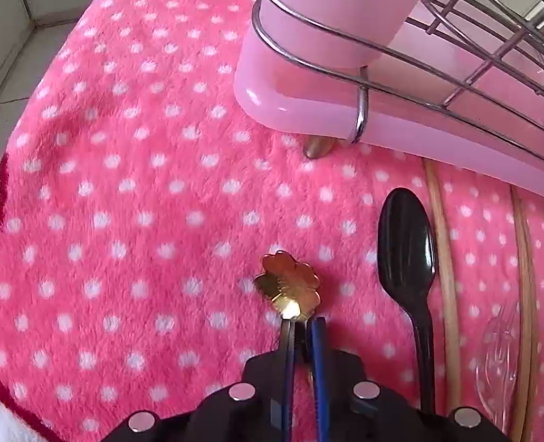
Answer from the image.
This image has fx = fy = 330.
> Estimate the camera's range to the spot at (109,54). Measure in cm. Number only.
14.2
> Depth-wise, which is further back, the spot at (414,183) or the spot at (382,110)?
spot at (414,183)
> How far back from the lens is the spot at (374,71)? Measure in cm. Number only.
12.4
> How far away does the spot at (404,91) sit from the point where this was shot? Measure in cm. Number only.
12.4
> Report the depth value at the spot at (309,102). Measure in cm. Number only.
11.9
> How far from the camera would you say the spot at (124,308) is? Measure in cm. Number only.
11.2
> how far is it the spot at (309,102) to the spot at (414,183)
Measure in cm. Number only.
7.4
